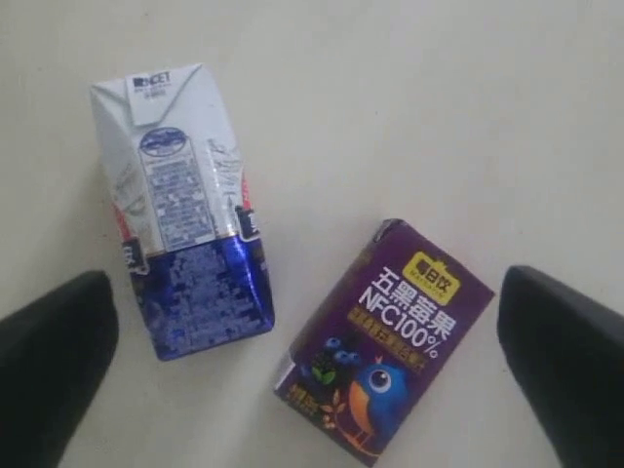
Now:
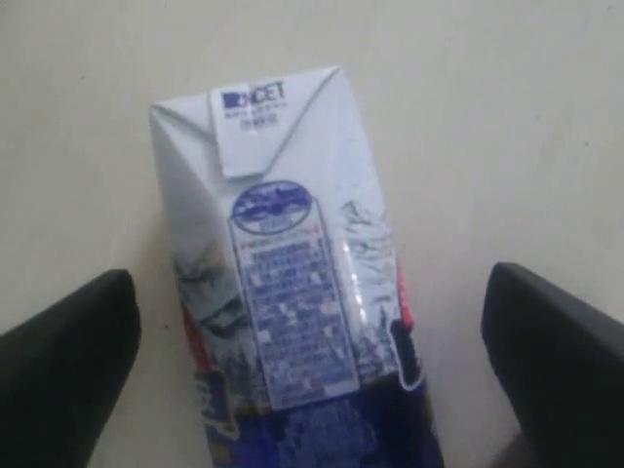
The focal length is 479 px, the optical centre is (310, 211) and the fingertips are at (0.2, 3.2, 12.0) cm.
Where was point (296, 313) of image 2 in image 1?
[178, 199]
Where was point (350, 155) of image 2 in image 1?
[210, 113]
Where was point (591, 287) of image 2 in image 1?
[376, 199]
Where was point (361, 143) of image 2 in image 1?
[218, 107]
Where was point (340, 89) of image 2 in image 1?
[203, 76]
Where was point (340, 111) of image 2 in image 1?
[204, 89]
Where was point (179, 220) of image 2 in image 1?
[109, 152]
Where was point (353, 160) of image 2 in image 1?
[212, 116]
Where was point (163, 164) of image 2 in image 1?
[98, 118]
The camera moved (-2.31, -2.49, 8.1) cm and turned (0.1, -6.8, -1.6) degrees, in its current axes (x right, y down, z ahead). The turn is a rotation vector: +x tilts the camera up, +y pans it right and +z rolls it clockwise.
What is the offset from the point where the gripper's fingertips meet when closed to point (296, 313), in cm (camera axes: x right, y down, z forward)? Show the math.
In image 1: (178, 199)
Lens distortion: small
Without the rotation = (178, 199) rotated by (-0.1, 6.8, 1.6) degrees = (238, 197)
Parallax in y = 197 − 313 = -116 px
Pixels from centre = 197 − 211 = -14 px
Depth = (focal length × move down − pixels from centre × move ahead) / parallax = (479 × (-2.49) − (-14) × 8.1) / (-116) = (-1192.71 − (-113.4)) / (-116) = -1079.31 / (-116) = 9.3 cm
Right of the camera = (x − centre x) × depth / focal length = (296 − 310) × 9.3 / 479 = -0.3 cm
Down from the camera = (y − centre y) × depth / focal length = (313 − 211) × 9.3 / 479 = 2.0 cm
From the fingertips = (right, down, depth) − fingertips = (-0.3, 2.0, 9.3) − (0.2, 3.2, 12.0) = (-0.5, -1.2, -2.7) cm
Between the fingers? no
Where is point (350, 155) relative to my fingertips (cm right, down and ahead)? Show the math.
In image 1: (210, 113)
Lens distortion: small
Without the rotation = (210, 113) rotated by (-0.1, 6.8, 1.6) degrees = (271, 114)
Parallax in x = 271 − 350 = -79 px
Pixels from centre = 271 − 310 = -39 px
Depth = (focal length × move right − pixels from centre × move ahead) / parallax = (479 × (-2.31) − (-39) × 8.1) / (-79) = (-1106.49 − (-315.9)) / (-79) = -790.59 / (-79) = 10.0 cm
Right of the camera = (x − centre x) × depth / focal length = (350 − 310) × 10.0 / 479 = 0.8 cm
Down from the camera = (y − centre y) × depth / focal length = (155 − 211) × 10.0 / 479 = -1.2 cm
From the fingertips = (right, down, depth) − fingertips = (0.8, -1.2, 10.0) − (0.2, 3.2, 12.0) = (0.6, -4.4, -2.0) cm
Between the fingers? no
